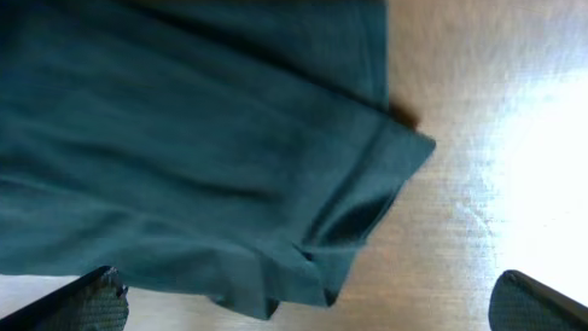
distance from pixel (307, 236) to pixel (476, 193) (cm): 8
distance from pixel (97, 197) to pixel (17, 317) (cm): 15
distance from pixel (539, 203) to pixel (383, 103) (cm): 8
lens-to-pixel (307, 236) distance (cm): 19
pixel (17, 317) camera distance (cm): 7
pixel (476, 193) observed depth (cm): 17
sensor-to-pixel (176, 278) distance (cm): 24
